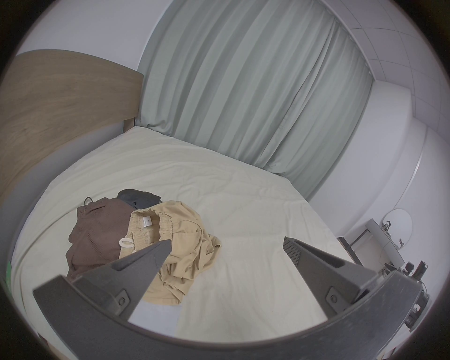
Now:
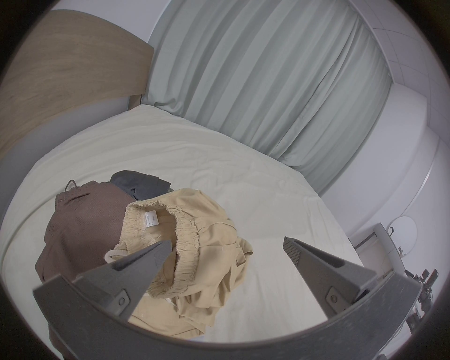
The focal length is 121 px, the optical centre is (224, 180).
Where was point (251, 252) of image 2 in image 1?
[219, 245]
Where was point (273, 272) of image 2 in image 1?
[242, 263]
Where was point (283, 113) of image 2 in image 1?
[263, 125]
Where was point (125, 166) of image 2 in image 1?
[127, 185]
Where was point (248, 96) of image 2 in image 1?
[230, 113]
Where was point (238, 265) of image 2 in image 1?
[207, 253]
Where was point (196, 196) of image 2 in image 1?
[176, 205]
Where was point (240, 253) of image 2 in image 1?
[209, 245]
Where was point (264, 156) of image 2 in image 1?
[249, 166]
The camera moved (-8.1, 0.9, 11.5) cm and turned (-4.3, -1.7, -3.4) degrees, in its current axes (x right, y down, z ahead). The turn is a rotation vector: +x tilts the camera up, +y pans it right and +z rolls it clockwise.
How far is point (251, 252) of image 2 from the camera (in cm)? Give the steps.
Same point in image 1: (219, 245)
Lens distortion: too large to triangulate
Depth by eye ≈ 26.0 cm
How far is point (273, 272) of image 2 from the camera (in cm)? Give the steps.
Same point in image 1: (242, 263)
Lens distortion: too large to triangulate
Depth by eye ≈ 27.9 cm
